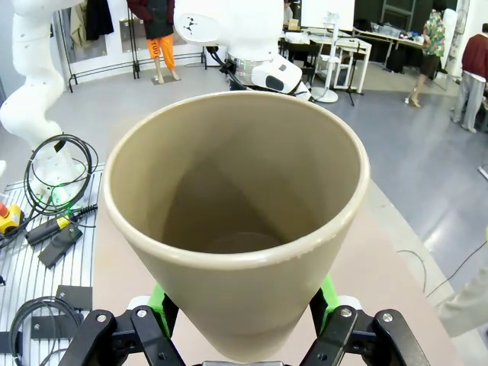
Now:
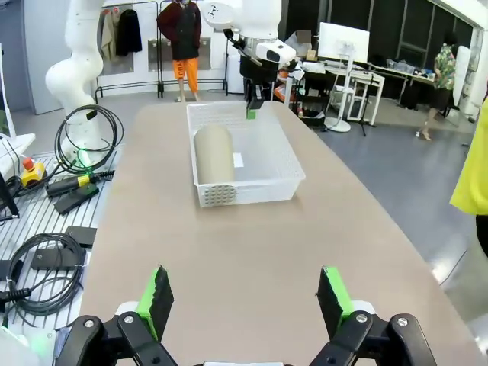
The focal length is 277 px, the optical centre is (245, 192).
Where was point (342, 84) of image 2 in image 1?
[328, 53]
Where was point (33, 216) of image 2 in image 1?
[19, 273]
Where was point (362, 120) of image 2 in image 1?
[349, 89]
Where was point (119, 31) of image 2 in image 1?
[87, 15]
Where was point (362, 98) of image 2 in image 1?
[348, 66]
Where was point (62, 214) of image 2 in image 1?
[49, 268]
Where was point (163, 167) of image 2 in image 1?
hidden
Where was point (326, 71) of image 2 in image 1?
[311, 41]
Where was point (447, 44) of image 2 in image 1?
[437, 10]
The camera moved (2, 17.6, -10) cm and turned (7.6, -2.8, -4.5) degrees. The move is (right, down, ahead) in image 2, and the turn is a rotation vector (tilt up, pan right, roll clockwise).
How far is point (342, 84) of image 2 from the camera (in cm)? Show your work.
Match in image 1: (328, 53)
Lens distortion: too large to triangulate
Depth ≈ 326.6 cm
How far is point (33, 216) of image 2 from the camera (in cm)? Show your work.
Match in image 1: (19, 273)
Lens distortion: too large to triangulate
Depth ≈ 66.4 cm
